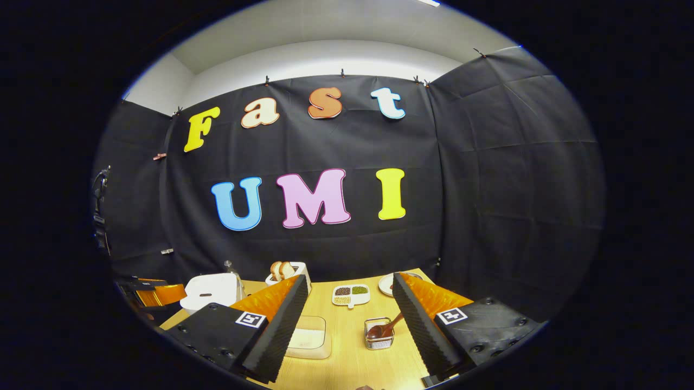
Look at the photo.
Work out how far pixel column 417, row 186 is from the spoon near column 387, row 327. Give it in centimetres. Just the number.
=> 87.5
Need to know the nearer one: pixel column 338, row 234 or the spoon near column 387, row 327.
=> spoon near column 387, row 327
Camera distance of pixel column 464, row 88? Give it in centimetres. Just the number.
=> 71.9
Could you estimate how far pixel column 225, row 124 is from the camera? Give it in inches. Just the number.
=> 29.6
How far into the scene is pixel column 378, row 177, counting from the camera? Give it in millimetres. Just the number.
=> 940
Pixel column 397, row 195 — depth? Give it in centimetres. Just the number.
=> 95.5
